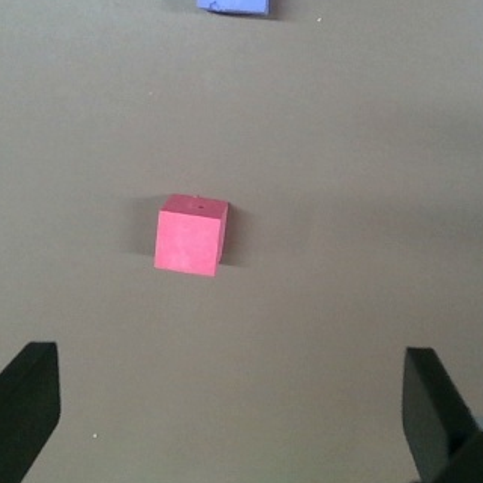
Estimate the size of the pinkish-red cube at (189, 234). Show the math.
Actual size ≈ 7.5 cm
Opposite edges: (185, 272), (195, 197)
Size in pixels = √((195 - 185)² + (272 - 197)²) = 76 px
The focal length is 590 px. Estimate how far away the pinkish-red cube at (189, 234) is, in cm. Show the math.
Distance = focal length · actual size / size in pixels = 590 · 7.5 / 76 = 58.2 cm
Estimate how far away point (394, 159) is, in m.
0.593
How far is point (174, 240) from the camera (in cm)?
56.0
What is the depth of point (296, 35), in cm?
57.3
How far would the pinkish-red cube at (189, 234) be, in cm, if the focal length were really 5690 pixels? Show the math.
Distance = focal length · actual size / size in pixels = 5690 · 7.5 / 76 = 561.5 cm
